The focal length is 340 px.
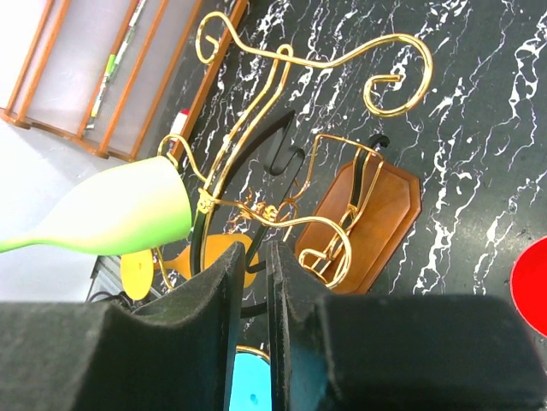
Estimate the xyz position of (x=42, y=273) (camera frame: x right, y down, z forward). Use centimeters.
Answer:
(-56.4, 15.8, 80.9)

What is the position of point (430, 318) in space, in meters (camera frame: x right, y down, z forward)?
(0.015, 0.011, 0.033)

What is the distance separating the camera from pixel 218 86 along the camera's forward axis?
743 millimetres

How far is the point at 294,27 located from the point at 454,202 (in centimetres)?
44.5

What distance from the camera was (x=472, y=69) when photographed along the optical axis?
45.0 cm

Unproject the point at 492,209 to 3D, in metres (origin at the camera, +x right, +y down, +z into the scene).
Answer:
(0.269, 0.001, 0.409)

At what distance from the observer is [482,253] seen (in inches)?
16.05

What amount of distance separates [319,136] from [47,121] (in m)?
0.579

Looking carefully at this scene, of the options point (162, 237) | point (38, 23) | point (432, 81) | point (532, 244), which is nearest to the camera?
point (162, 237)

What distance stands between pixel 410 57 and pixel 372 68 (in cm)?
5.9

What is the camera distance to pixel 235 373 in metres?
0.282

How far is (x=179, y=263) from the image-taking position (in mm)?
428

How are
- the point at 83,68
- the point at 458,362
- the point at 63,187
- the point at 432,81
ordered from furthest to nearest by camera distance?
1. the point at 63,187
2. the point at 83,68
3. the point at 432,81
4. the point at 458,362

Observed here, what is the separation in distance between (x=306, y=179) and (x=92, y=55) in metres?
0.554

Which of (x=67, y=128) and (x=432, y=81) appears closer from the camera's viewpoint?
(x=432, y=81)

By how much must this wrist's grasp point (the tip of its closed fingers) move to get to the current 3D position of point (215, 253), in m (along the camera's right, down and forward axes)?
(-0.069, 0.043, 0.296)

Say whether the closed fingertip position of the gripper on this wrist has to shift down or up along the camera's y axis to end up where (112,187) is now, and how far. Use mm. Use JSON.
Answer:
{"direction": "up", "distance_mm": 34}

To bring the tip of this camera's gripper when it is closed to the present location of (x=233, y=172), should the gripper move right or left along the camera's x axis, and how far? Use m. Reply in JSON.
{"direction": "left", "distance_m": 0.025}

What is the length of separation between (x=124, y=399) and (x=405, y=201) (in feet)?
1.521

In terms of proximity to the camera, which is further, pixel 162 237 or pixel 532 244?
pixel 532 244

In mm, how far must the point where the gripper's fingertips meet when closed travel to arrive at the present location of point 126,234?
168

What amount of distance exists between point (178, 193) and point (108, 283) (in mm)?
701

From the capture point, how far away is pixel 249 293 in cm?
59.8

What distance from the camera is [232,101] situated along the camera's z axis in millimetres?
709

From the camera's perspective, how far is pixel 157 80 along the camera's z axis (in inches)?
32.81

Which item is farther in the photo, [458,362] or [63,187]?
[63,187]

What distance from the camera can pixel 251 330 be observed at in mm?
583
